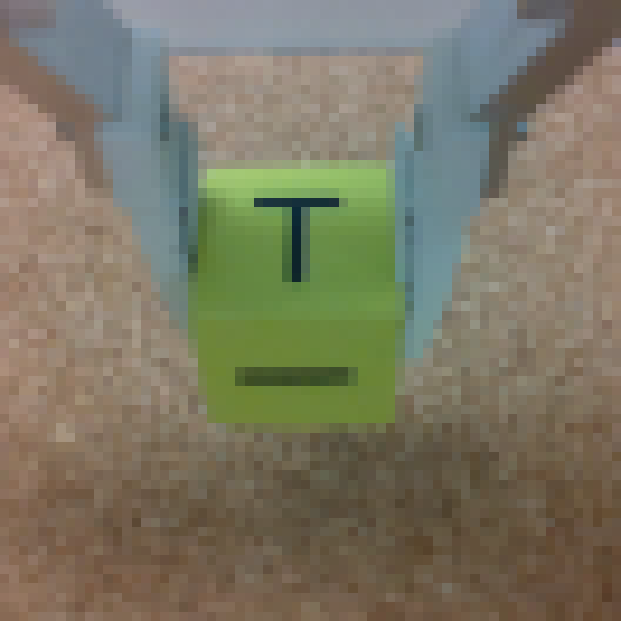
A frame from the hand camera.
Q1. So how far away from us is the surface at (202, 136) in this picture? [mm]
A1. 324 millimetres.

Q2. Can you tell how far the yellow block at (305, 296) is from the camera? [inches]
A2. 6.9 inches.

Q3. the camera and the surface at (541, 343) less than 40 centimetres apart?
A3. Yep.

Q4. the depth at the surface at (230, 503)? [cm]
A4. 22.8 centimetres.

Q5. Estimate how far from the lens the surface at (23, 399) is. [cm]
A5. 25.0 centimetres.

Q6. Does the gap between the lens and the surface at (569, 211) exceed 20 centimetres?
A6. Yep.

